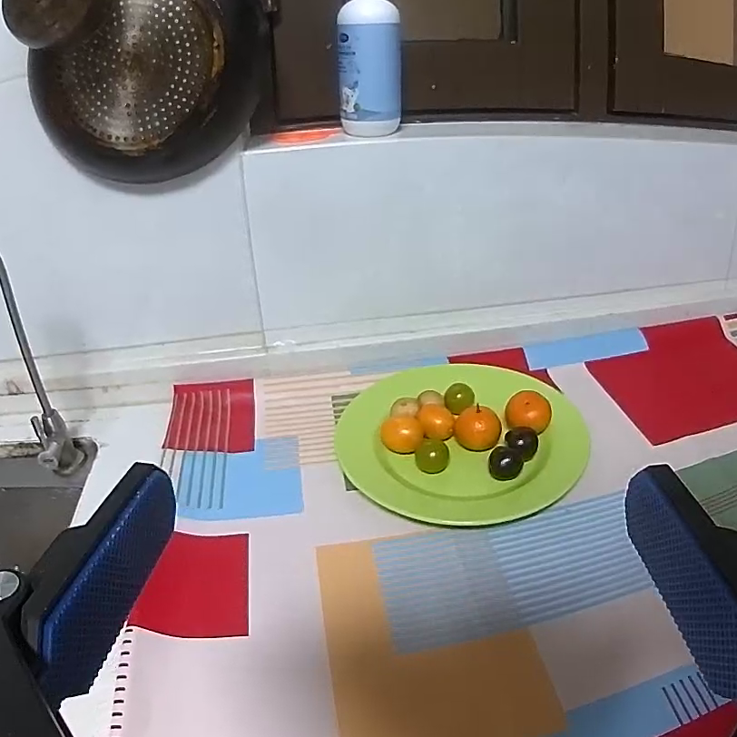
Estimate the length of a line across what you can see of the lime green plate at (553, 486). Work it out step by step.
True size: about 21.9 cm
Opposite edges: (334, 445), (590, 445)
Apparent size = 590 - 334 = 256 px
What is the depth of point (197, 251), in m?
0.52
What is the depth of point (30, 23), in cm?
31.2
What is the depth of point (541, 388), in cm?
52.8
